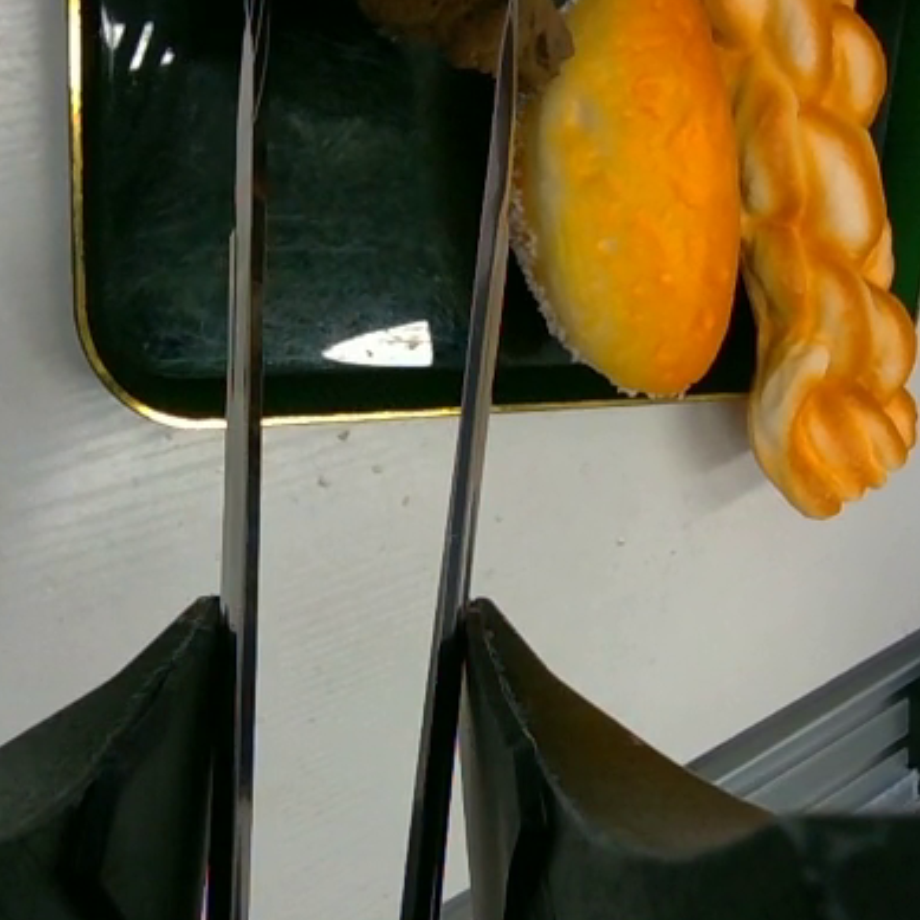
Q: If the image gets a direction arrow showing which way the orange oval roll must move to reach the gripper, does it point left or right?
A: Left
Q: If this photo were flipped left to right, which half would the orange oval roll appear in, right or left?
A: Left
